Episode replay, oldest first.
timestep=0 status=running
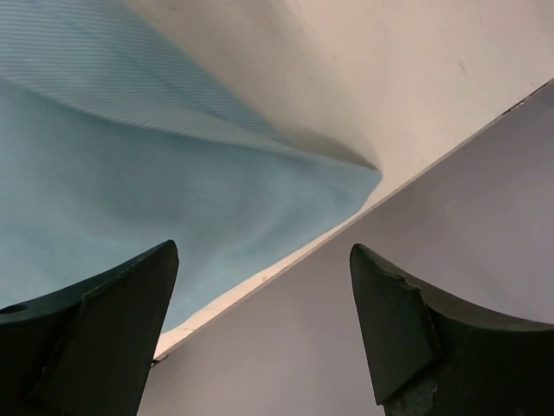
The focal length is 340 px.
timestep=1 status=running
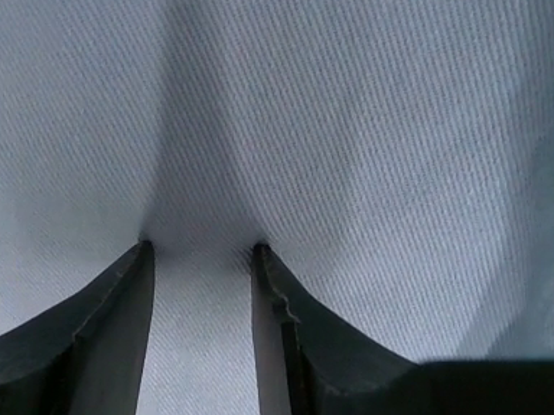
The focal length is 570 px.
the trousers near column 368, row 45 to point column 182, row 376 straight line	116 millimeters.
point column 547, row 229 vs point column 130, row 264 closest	Point column 130, row 264.
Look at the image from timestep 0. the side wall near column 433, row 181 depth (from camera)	238 millimeters.
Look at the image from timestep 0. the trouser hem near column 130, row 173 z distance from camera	179 millimeters.
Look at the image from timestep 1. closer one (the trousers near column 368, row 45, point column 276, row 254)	The trousers near column 368, row 45.
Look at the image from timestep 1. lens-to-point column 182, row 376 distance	178 millimeters.
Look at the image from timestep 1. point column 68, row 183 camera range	139 millimeters.
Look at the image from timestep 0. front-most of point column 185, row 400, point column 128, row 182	Point column 128, row 182.
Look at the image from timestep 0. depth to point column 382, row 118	191 millimeters.
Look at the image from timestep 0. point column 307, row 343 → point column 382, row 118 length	177 millimeters.
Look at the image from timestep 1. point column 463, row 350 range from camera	171 millimeters.
